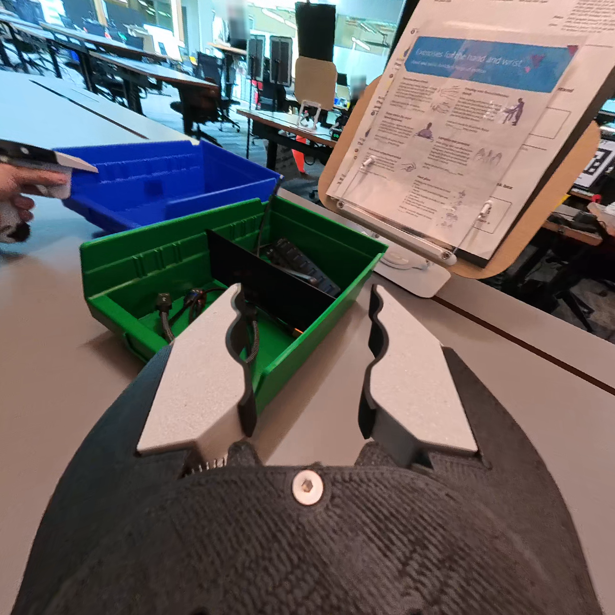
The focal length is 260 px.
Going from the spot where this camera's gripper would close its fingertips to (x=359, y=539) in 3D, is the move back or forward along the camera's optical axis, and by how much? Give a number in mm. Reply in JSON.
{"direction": "back", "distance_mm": 109}

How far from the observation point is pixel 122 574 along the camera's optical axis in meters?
0.040

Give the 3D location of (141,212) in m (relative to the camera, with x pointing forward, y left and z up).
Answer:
(0.473, 0.305, 0.173)

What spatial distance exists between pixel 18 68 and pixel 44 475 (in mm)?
6727

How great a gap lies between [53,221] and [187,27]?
724.3 centimetres

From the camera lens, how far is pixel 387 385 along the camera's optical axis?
0.075 metres

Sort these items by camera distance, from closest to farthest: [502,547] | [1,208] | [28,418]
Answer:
[502,547], [28,418], [1,208]

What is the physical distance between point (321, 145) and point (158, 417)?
2.172 metres

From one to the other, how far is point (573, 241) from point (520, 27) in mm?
1692

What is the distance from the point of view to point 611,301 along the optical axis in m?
2.475

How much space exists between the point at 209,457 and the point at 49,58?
6.833 metres

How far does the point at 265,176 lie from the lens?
1.725 feet

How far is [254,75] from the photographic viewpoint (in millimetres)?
2499

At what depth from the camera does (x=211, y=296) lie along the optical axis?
0.362 m

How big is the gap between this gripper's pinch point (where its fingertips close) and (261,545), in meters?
0.123

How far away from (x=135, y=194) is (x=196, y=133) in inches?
152.50

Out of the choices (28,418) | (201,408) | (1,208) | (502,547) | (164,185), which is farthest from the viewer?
(164,185)

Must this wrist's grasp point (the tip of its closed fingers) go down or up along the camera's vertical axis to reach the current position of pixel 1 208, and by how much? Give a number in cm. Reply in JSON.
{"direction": "up", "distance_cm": 10.9}

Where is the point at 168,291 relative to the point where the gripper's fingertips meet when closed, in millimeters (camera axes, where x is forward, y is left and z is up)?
(171, 175, 6)

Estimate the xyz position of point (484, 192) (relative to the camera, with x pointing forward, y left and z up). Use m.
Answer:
(0.368, -0.253, 0.164)

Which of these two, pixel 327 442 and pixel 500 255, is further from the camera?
pixel 500 255

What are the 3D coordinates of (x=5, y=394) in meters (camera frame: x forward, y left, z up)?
(0.221, 0.258, -0.074)

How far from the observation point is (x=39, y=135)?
641mm

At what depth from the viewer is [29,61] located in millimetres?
3957

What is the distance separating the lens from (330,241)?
40.5cm

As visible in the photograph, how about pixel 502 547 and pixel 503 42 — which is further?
pixel 503 42
